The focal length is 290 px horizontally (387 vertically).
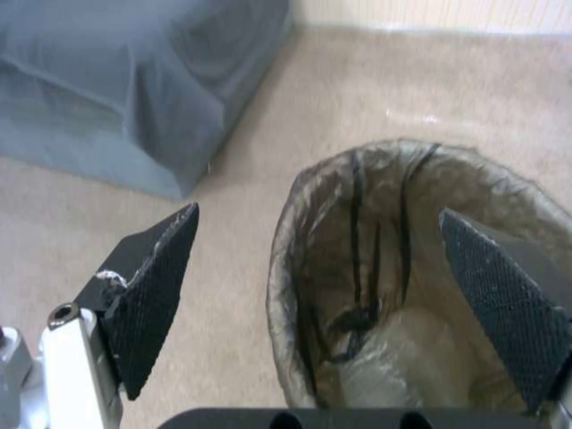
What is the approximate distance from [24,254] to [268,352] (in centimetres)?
59.8

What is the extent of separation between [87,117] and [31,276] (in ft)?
0.920

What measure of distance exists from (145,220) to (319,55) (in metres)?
0.688

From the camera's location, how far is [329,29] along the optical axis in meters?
1.094

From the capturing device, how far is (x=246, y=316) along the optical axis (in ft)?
1.667

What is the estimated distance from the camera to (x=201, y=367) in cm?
46.7

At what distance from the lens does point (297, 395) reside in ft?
0.587

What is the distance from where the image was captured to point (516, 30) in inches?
36.37

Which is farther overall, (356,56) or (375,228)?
(356,56)

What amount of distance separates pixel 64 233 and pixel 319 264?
0.652 m

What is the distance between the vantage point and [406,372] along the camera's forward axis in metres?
0.419

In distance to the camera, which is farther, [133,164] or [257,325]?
[133,164]

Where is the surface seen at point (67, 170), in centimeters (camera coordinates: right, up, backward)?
(-60.1, 9.8, -79.1)

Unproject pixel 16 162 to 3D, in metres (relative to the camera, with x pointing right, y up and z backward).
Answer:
(-0.806, 0.125, -0.859)

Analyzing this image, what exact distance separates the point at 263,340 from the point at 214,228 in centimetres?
23.4

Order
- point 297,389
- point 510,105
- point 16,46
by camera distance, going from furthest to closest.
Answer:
point 510,105, point 16,46, point 297,389

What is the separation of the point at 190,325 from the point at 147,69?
0.329 meters

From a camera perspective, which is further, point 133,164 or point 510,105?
point 510,105

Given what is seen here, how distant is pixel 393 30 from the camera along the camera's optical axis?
103.4 cm

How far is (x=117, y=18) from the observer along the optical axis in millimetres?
494

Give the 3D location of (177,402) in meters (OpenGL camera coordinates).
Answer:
(-0.166, -0.210, -0.441)

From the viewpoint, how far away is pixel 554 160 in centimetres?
61.3

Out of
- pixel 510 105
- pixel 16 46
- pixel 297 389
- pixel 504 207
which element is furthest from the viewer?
pixel 510 105
